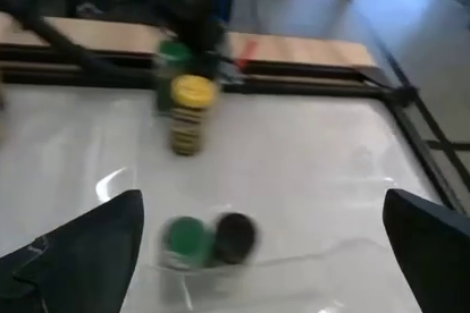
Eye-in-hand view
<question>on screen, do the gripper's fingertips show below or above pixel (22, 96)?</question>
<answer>below</answer>
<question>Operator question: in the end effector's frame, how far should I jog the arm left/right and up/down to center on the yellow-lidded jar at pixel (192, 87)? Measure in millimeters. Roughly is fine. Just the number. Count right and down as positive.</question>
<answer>-65, 33</answer>
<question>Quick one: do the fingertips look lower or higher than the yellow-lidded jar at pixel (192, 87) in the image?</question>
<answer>lower</answer>
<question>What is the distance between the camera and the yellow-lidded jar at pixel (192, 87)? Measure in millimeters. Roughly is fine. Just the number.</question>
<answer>448</answer>
